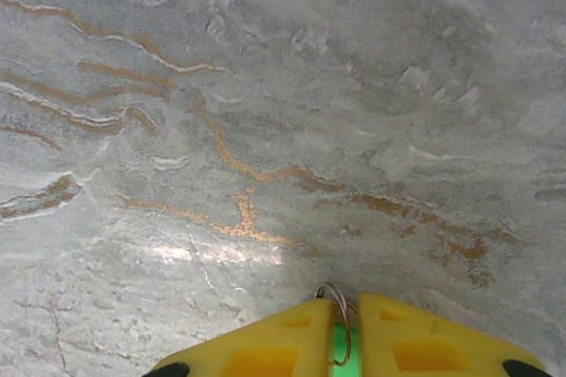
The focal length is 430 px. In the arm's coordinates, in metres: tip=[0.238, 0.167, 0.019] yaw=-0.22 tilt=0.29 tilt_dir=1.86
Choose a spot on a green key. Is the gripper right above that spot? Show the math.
Green key: at (342, 374)
Going straight down, the gripper lands at: (349, 304)
Gap right in the image ≈ -0.002 m
Gap up in the image ≈ -0.021 m
Image right, in the arm's axes = (cos(yaw), sin(yaw)) = (cos(-0.22), sin(-0.22)) = (0.976, -0.218)
Image up, in the arm's axes = (-sin(yaw), cos(yaw)) = (0.218, 0.976)
Move = gap right × image right + gap up × image up = -0.002 × (0.976, -0.218) + (-0.021) × (0.218, 0.976) = (-0.007, -0.020) m
Goal = tip + move = (0.238, 0.167) + (-0.007, -0.020) = (0.231, 0.147) m
Length of the move = √((-0.007)² + (-0.020)²) = 0.021 m
Lined up (within 0.02 m)? 0.021 ≥ 0.02, so no
